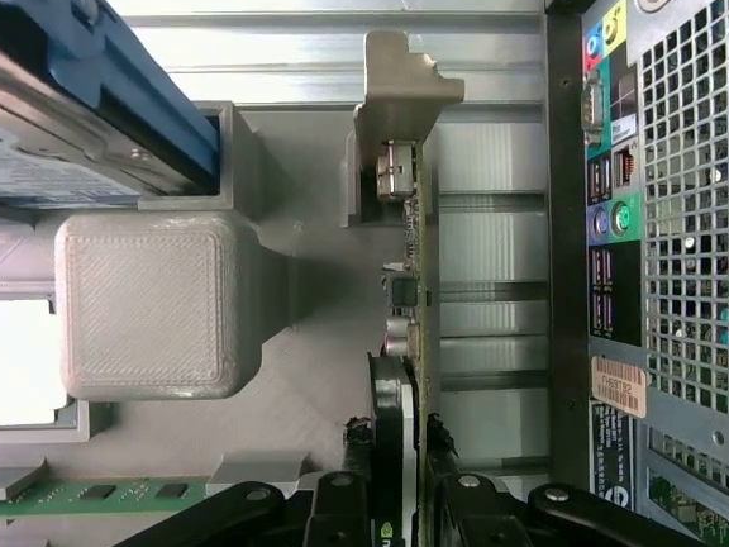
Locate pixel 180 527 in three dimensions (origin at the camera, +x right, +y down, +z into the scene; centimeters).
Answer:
(-3.3, 4.5, 8.7)

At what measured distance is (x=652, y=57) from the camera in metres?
0.16

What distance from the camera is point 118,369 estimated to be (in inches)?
2.98

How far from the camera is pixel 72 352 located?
0.249 feet

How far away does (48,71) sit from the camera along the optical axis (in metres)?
0.09

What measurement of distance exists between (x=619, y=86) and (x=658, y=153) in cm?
3.7

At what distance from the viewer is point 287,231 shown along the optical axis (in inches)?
8.60

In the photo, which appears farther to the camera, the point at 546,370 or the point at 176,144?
the point at 546,370

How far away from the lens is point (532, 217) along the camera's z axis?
0.22 meters

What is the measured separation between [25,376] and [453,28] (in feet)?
0.76

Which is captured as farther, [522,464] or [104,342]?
[522,464]

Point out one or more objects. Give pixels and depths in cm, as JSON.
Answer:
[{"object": "gpu", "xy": [396, 413], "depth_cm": 13.6}]

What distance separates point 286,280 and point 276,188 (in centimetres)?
4.1

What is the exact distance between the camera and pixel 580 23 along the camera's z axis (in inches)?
8.16

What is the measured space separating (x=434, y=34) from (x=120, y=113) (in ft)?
0.52

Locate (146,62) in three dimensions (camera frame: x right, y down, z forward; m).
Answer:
(-0.053, -0.052, 0.124)

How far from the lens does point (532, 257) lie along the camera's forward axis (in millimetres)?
224

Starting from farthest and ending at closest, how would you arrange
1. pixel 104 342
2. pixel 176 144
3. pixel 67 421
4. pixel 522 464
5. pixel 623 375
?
pixel 522 464 → pixel 67 421 → pixel 623 375 → pixel 176 144 → pixel 104 342
